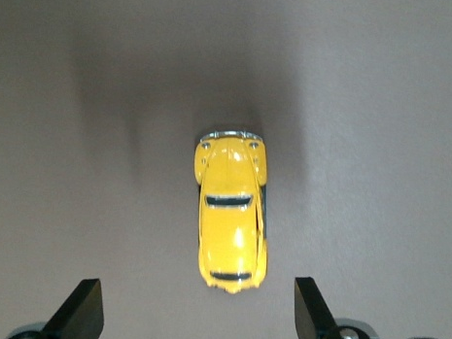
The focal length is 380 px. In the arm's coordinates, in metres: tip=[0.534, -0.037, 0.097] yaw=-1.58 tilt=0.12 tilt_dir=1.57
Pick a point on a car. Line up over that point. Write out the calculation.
Car: at (230, 212)
Going straight down, the gripper lands at: (217, 238)
Offset right in the picture ≈ 0.008 m
Offset up in the picture ≈ 0.016 m
Picture right, in the arm's axes = (cos(yaw), sin(yaw)) = (cos(-1.58), sin(-1.58)) = (-0.009, -1.000)
Picture up, in the arm's axes = (-sin(yaw), cos(yaw)) = (1.000, -0.009)
Move = offset right × picture right + offset up × picture up = 0.008 × (-0.009, -1.000) + 0.016 × (1.000, -0.009) = (0.016, -0.008) m
Target = tip + move = (0.534, -0.037) + (0.016, -0.008) = (0.550, -0.045) m
Length of the move = √(0.016² + (-0.008)²) = 0.018 m
Lined up before the move (within 0.02 m)? 0.018 < 0.02, so yes
